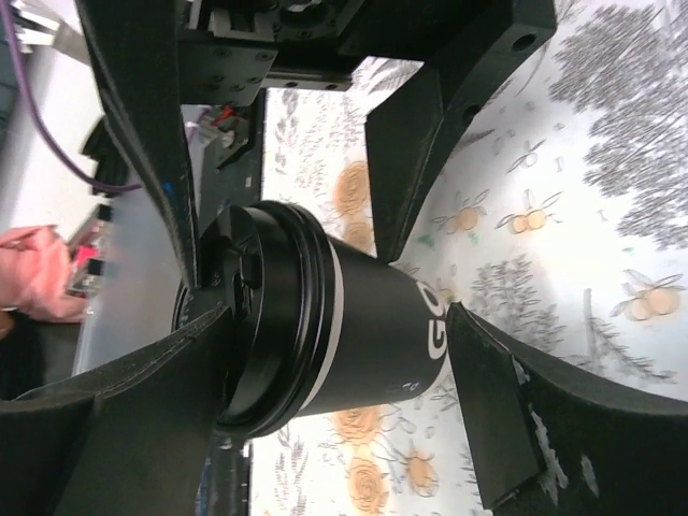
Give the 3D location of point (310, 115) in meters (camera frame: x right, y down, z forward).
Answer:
(-0.029, -0.126, 0.361)

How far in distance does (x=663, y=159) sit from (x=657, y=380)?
3.37 inches

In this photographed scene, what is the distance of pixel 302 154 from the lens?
1.167 feet

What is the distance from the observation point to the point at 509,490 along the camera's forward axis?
0.314 feet

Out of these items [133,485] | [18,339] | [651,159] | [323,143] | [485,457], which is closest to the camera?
[133,485]

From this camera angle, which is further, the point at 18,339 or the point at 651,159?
the point at 18,339

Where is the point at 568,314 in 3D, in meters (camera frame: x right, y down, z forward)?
(0.095, 0.022, 0.178)

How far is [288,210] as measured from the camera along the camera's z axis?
15.4cm

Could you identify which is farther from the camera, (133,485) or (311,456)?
(311,456)

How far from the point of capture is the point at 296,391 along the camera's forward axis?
0.438 feet

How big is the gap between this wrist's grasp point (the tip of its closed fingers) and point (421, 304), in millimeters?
55

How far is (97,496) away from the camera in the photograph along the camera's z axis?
2.76 inches

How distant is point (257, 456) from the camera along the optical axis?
1.014ft

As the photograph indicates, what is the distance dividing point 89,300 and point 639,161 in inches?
33.46

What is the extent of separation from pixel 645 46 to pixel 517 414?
0.180 metres

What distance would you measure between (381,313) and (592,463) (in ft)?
0.331

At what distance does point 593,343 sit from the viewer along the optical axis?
0.554 feet

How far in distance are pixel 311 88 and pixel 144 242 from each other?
504mm

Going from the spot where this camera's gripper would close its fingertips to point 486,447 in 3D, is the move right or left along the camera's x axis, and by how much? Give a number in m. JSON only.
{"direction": "right", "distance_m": 0.039}

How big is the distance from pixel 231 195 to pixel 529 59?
31.0 centimetres

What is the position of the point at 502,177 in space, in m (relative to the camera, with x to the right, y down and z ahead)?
(0.081, -0.043, 0.215)

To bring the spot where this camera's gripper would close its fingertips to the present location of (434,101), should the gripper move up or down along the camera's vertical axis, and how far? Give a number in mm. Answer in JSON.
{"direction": "up", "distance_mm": 82}

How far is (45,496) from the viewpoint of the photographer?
0.061 meters

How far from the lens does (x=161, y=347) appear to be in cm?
10.5

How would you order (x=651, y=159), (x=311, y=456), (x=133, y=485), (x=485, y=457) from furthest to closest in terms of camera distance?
(x=311, y=456) → (x=651, y=159) → (x=485, y=457) → (x=133, y=485)

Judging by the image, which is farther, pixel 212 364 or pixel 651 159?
pixel 651 159

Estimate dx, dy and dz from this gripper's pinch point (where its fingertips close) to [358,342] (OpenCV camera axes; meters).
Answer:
(0.006, 0.009, 0.001)
